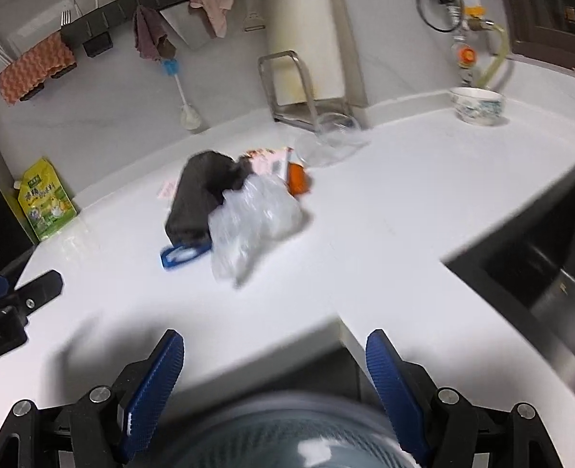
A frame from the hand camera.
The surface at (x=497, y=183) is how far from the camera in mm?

Approximately 286 millimetres.

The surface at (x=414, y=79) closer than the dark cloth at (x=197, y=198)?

No.

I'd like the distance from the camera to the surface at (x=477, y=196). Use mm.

Approximately 276 millimetres.

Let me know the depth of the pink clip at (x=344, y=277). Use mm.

Can't see any pink clip.

